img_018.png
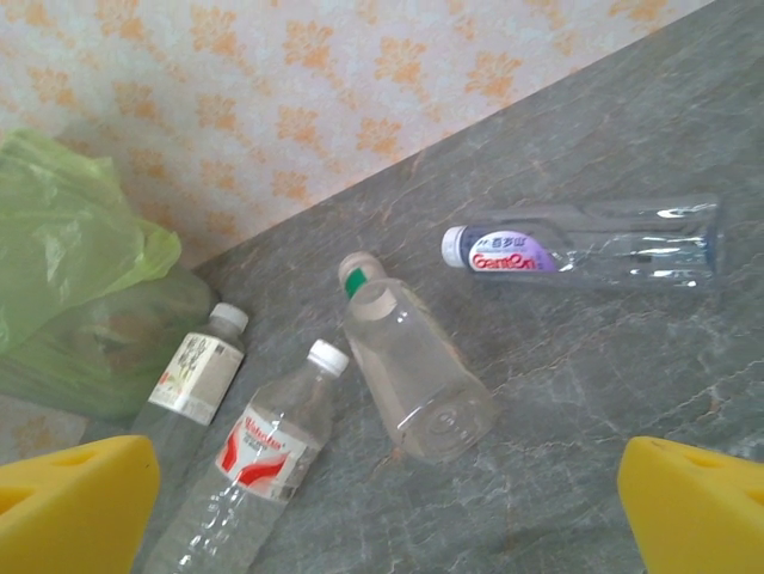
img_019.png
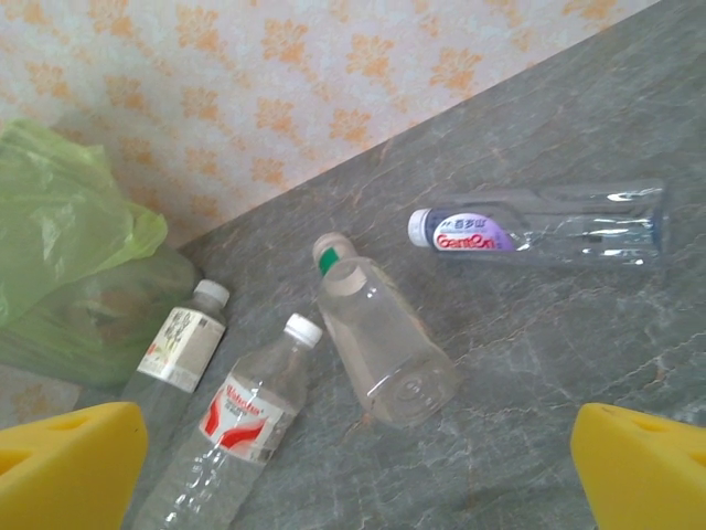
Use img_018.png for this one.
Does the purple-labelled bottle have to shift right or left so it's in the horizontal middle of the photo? left
